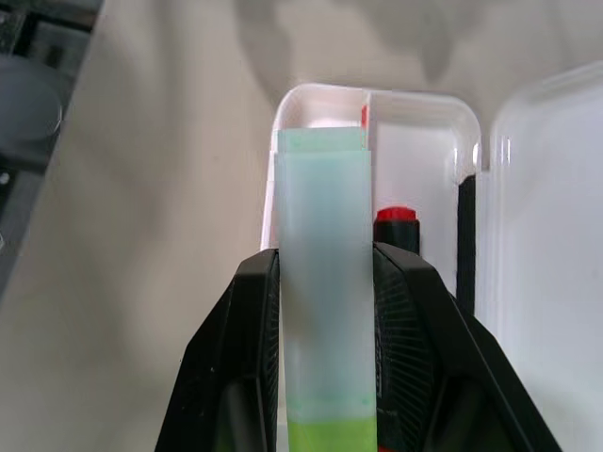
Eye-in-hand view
The point at column 175, row 56 and the point at column 312, row 288: which one is nearer to the camera?
The point at column 312, row 288
I'd like the distance from the camera to the point at column 105, row 153.
7.2 inches
Seen from the camera, which is farther off, the point at column 560, row 33 or the point at column 521, row 252?
The point at column 560, row 33
I want to know how far the point at column 235, row 185 is from the camera.
7.6 inches
I need to know if the point at column 312, row 121 is closer than 4 inches to the camera.
No
